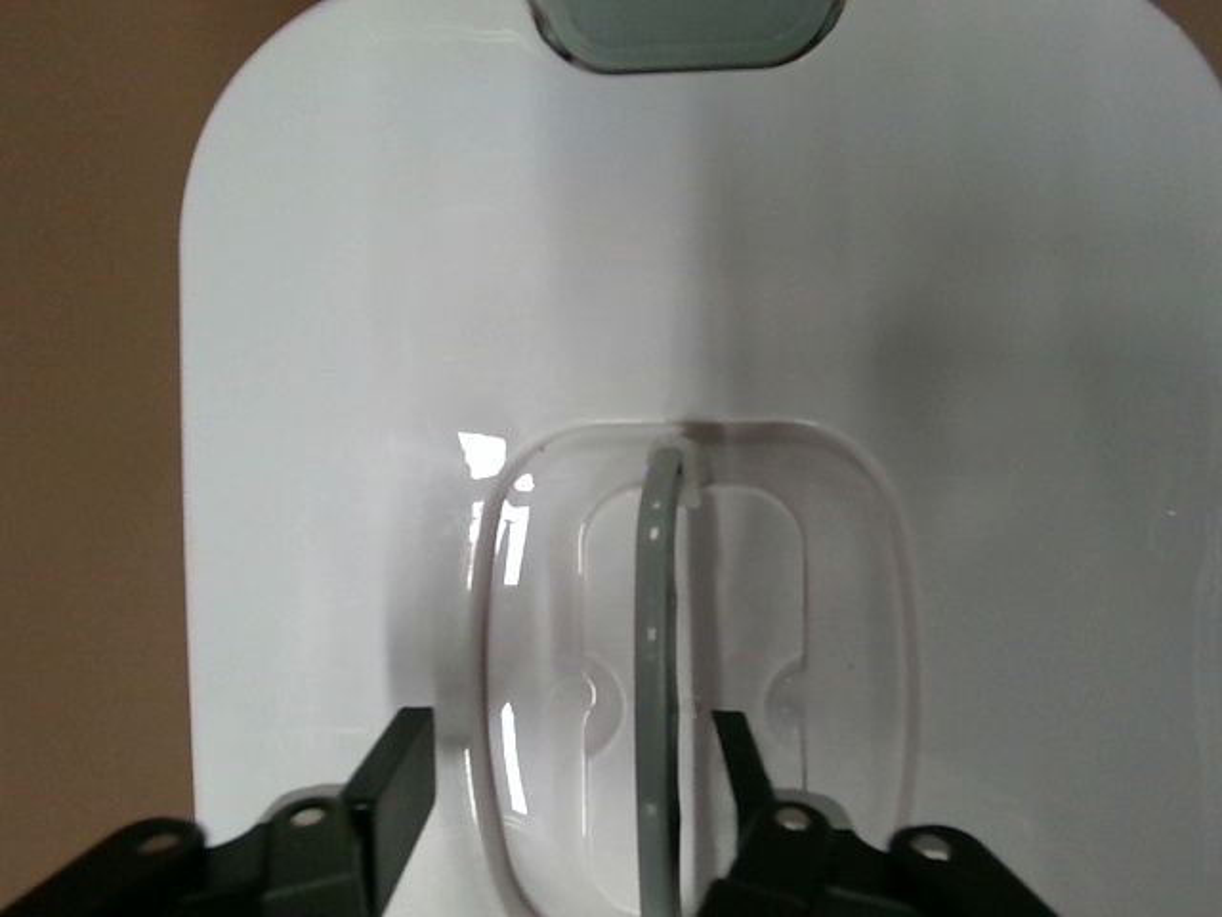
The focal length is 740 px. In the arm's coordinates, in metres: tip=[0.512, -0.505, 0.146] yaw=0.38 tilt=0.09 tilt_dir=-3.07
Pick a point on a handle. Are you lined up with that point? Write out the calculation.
Handle: at (657, 707)
Going straight down, the gripper lands at: (571, 744)
Gap right in the picture ≈ 0.020 m
Gap up in the picture ≈ 0.018 m
Picture right, in the arm's axes = (cos(yaw), sin(yaw)) = (cos(0.38), sin(0.38)) = (0.929, 0.371)
Picture up, in the arm's axes = (-sin(yaw), cos(yaw)) = (-0.371, 0.929)
Move = gap right × picture right + gap up × picture up = 0.020 × (0.929, 0.371) + 0.018 × (-0.371, 0.929) = (0.012, 0.024) m
Goal = tip + move = (0.512, -0.505) + (0.012, 0.024) = (0.524, -0.481) m
Distance to move = √(0.012² + 0.024²) = 0.027 m
Lined up (within 0.02 m)? 0.027 ≥ 0.02, so no
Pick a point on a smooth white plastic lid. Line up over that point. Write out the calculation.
Smooth white plastic lid: at (384, 287)
Going straight down, the gripper lands at: (571, 744)
Gap right in the picture ≈ -0.039 m
Gap up in the picture ≈ 0.103 m
Picture right, in the arm's axes = (cos(yaw), sin(yaw)) = (cos(0.38), sin(0.38)) = (0.929, 0.371)
Picture up, in the arm's axes = (-sin(yaw), cos(yaw)) = (-0.371, 0.929)
Move = gap right × picture right + gap up × picture up = -0.039 × (0.929, 0.371) + 0.103 × (-0.371, 0.929) = (-0.074, 0.081) m
Goal = tip + move = (0.512, -0.505) + (-0.074, 0.081) = (0.438, -0.424) m
Distance to move = √((-0.074)² + 0.081²) = 0.110 m
Lined up before moving (within 0.02 m)? 0.110 ≥ 0.02, so no
